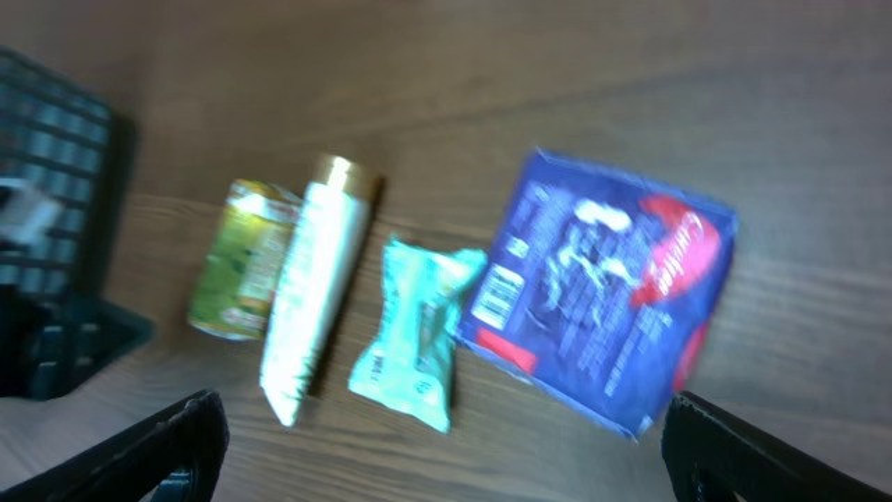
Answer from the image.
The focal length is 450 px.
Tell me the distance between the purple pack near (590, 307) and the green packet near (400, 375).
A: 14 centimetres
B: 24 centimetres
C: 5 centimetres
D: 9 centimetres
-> A
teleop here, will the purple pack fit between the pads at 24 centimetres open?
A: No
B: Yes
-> B
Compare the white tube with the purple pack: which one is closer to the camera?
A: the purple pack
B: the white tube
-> A
